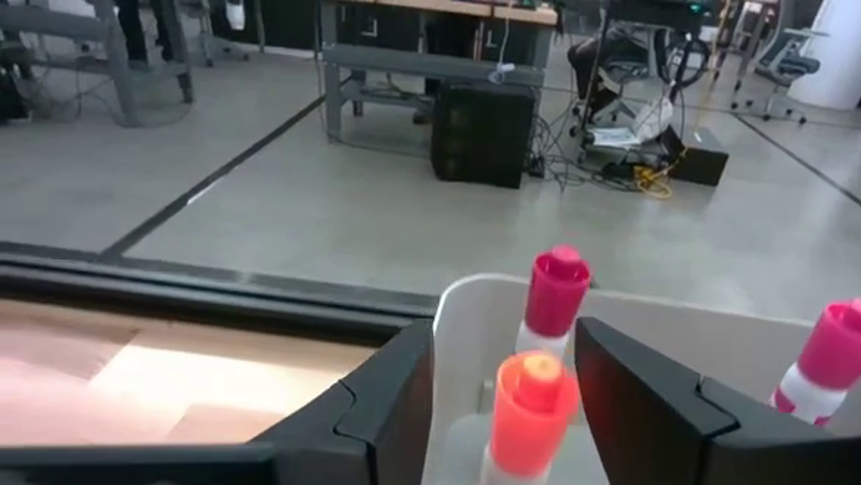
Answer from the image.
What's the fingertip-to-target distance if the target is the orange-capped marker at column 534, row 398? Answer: 0.6in, roughly.
